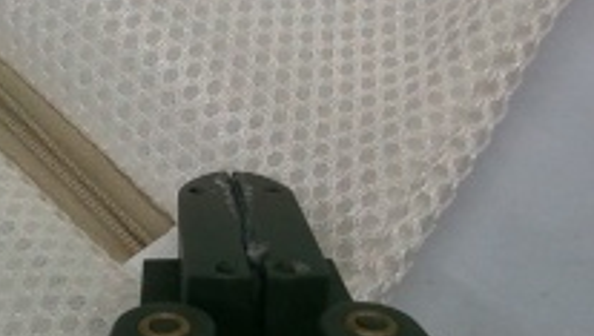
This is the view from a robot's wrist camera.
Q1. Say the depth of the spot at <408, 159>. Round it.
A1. 10 cm

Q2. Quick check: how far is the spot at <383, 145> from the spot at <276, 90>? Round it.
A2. 2 cm

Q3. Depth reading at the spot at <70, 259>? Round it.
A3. 9 cm

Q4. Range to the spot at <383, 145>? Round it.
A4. 10 cm

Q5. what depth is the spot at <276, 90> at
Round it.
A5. 11 cm

